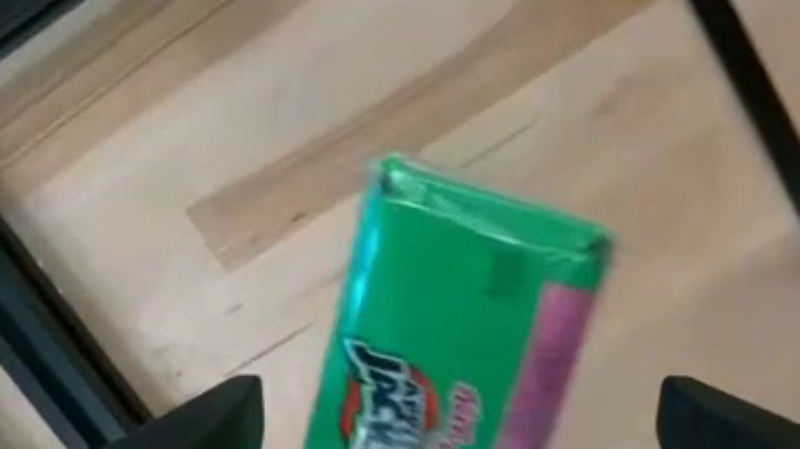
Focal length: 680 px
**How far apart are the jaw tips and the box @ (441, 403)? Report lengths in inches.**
Around 0.4 in.

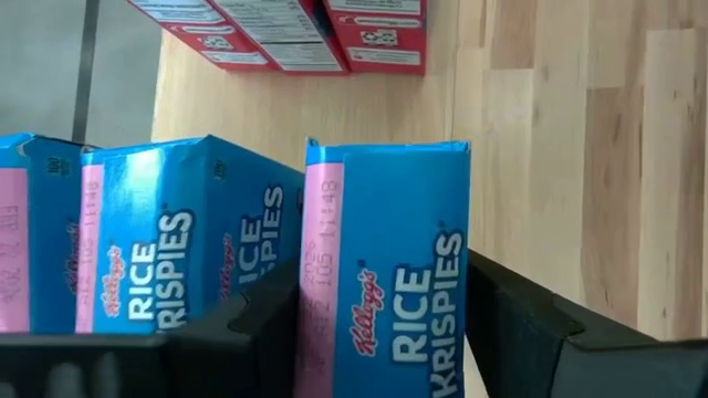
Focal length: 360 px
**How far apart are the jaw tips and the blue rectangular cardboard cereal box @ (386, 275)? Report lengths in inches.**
Around 1.4 in.

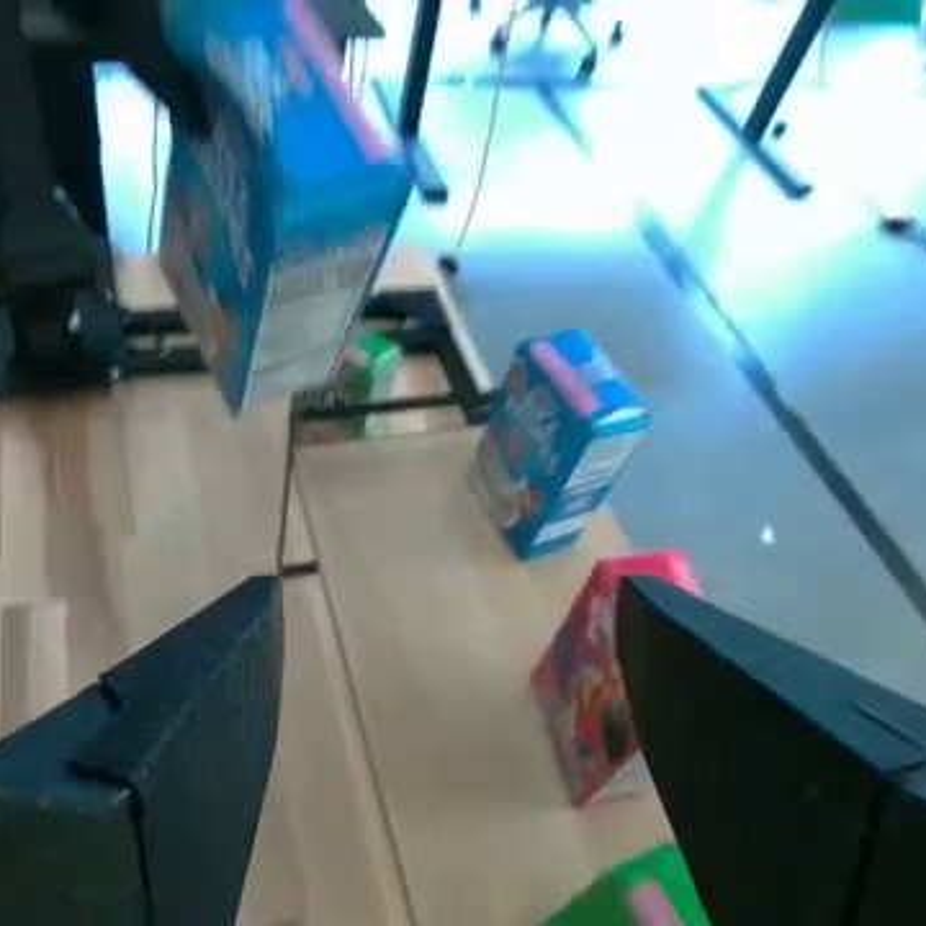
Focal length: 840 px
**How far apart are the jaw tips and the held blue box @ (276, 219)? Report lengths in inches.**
Around 5.2 in.

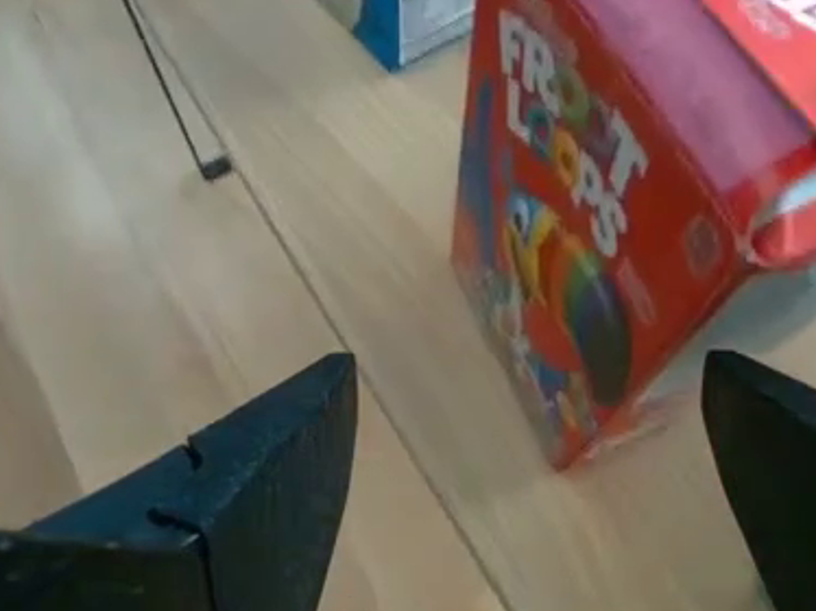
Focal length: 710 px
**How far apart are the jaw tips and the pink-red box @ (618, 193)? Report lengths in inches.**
Around 1.2 in.

